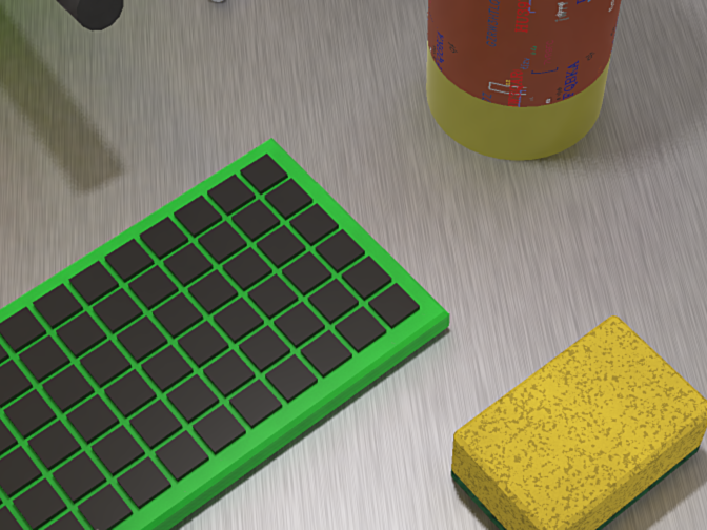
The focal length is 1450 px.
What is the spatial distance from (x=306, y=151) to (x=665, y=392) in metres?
0.220

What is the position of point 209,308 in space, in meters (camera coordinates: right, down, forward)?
(-0.063, 0.019, 0.637)

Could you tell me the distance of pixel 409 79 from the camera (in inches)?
28.73

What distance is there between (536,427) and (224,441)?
0.422ft

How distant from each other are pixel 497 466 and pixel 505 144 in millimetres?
184

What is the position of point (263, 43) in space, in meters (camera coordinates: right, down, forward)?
(-0.046, -0.114, 0.745)

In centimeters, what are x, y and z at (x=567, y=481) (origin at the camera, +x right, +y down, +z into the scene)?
(8.3, 8.4, 56.3)

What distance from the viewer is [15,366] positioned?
0.623 metres

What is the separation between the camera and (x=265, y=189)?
67.4 cm

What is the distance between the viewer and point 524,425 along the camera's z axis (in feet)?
1.893

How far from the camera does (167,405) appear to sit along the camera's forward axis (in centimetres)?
61.4

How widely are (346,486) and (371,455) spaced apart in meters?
0.018

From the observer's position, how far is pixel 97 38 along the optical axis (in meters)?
0.750

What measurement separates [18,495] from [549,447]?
216 mm

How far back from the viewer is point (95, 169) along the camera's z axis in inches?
27.66

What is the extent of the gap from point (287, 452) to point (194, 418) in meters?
0.043

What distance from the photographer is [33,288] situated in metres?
0.650

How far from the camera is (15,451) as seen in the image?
1.970ft
